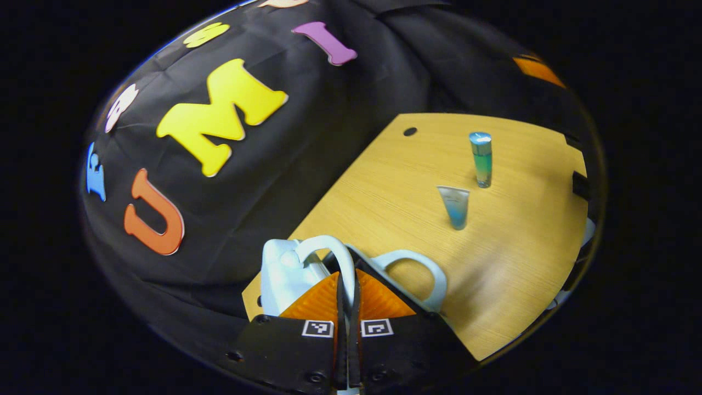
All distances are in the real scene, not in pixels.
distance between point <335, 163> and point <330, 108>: 22 cm.
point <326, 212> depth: 55 cm.
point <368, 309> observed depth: 8 cm.
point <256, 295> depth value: 48 cm.
